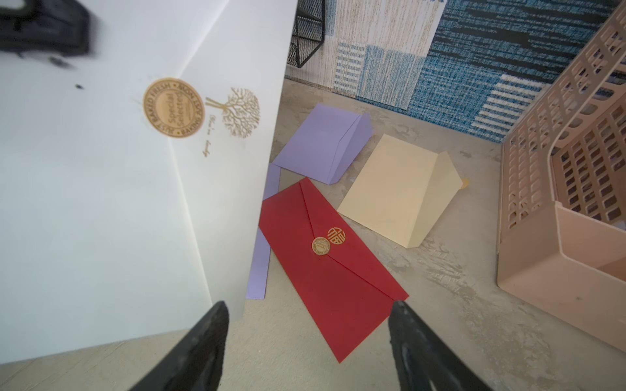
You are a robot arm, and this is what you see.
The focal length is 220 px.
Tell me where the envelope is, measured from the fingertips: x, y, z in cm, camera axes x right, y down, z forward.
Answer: -9.4, -4.4, 0.4
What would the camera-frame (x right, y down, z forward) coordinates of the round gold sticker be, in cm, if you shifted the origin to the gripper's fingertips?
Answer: -6.7, -9.0, 1.3
